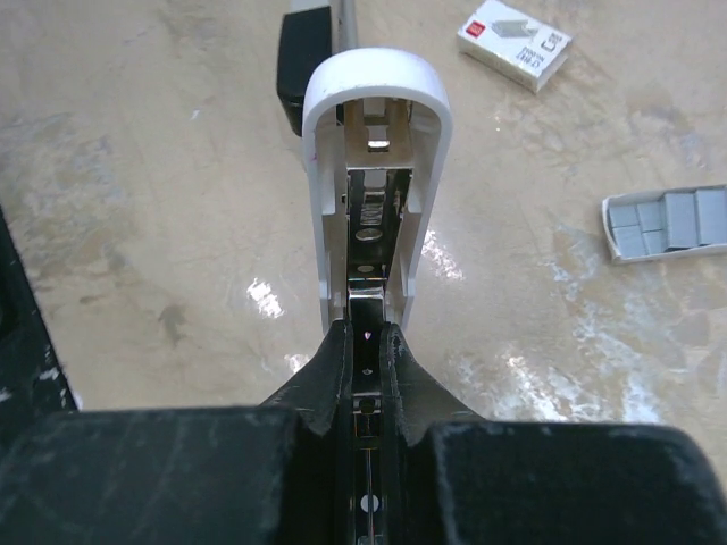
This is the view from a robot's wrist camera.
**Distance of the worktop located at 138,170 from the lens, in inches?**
11.1 inches

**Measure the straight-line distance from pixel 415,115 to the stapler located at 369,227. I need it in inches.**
1.3 inches

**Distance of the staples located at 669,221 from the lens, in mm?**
202 millimetres

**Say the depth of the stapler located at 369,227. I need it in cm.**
10.8 centimetres

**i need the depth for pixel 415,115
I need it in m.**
0.082 metres

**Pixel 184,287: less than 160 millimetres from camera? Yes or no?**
no

